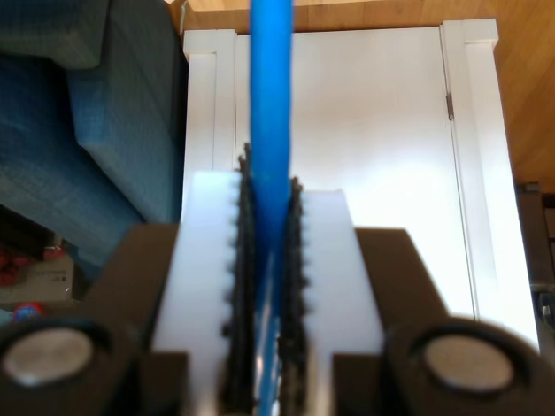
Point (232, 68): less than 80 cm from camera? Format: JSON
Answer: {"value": false}
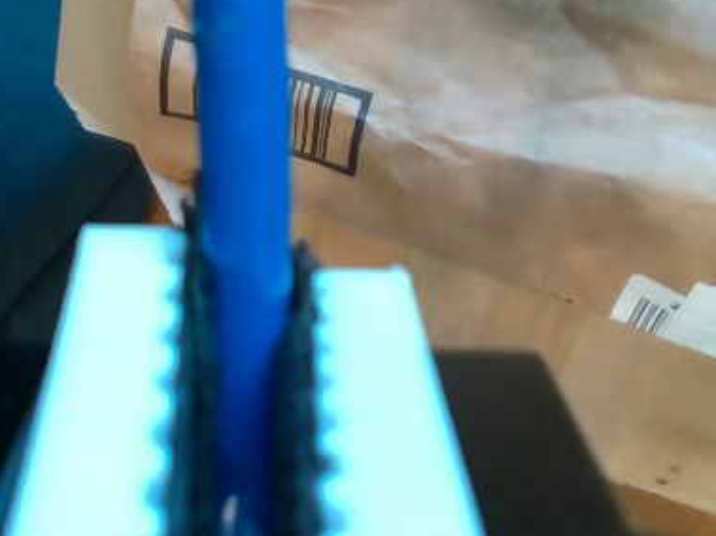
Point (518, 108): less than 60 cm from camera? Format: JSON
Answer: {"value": true}
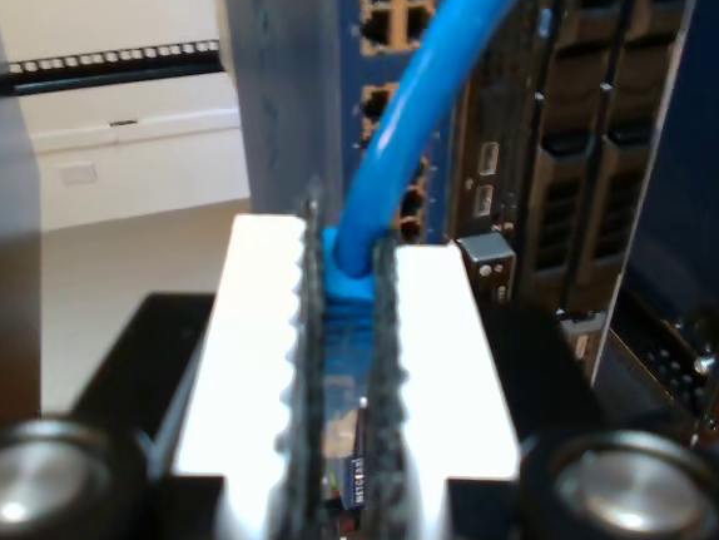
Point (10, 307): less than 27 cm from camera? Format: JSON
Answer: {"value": false}
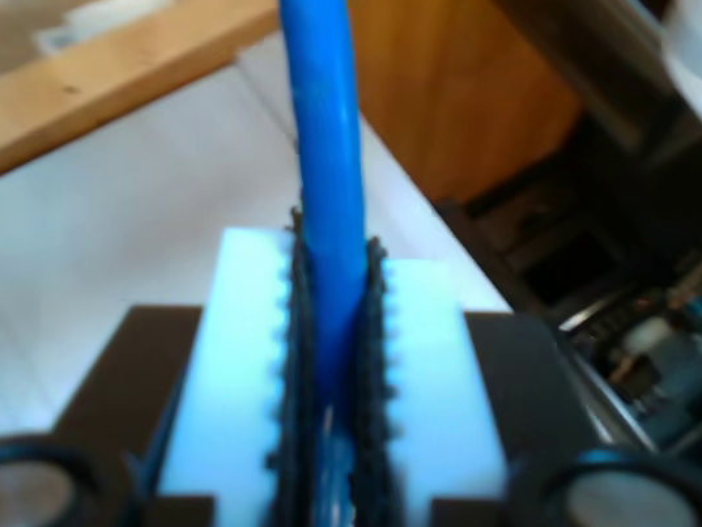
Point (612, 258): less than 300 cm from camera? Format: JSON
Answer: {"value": false}
